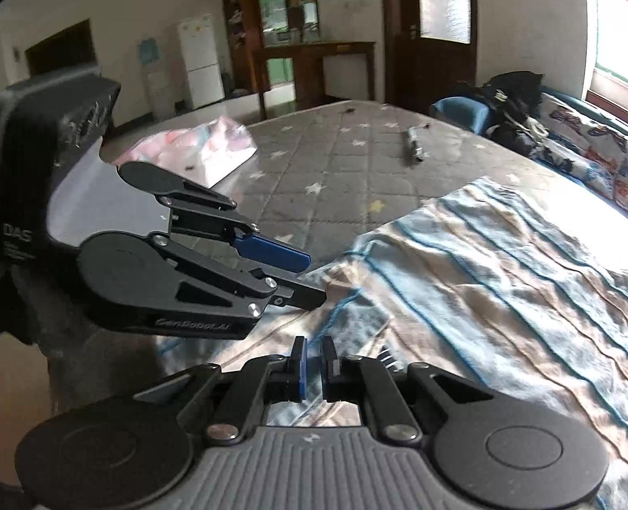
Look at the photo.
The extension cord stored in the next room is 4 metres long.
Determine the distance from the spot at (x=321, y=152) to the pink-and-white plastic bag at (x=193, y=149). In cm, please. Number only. 18.2
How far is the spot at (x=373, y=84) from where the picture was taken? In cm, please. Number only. 244.4
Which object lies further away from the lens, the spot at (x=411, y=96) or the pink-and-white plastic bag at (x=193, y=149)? spot at (x=411, y=96)
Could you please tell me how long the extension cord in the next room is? The extension cord is 4 metres long.
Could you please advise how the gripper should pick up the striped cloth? Please pinch a raised fold of the cloth gently and lift it slowly so that it doesn't snag.
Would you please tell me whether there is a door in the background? Yes, there is a dark wooden door in the background.
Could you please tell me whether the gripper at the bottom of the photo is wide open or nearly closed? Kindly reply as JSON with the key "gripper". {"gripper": "nearly closed"}
